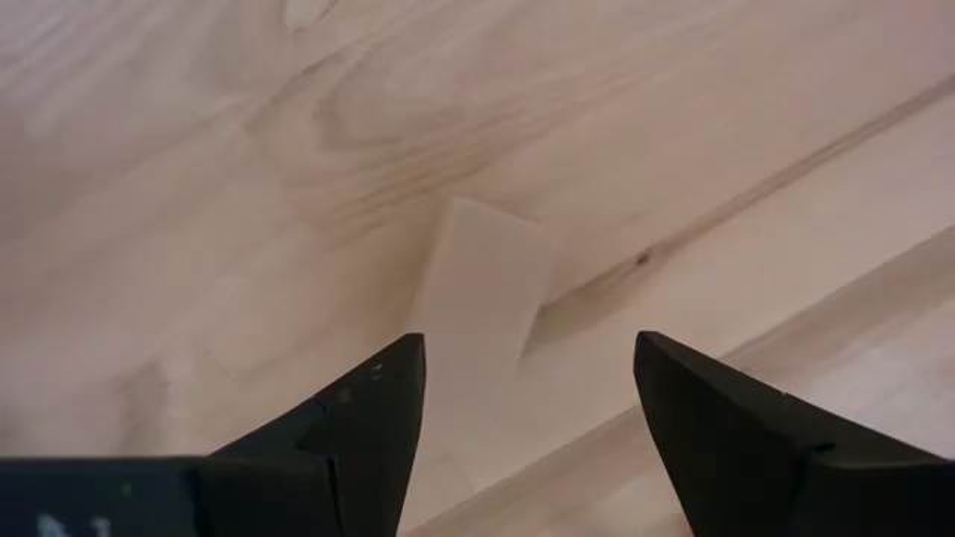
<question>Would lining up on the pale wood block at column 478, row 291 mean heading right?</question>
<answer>no</answer>
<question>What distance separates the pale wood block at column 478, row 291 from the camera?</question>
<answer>150 mm</answer>
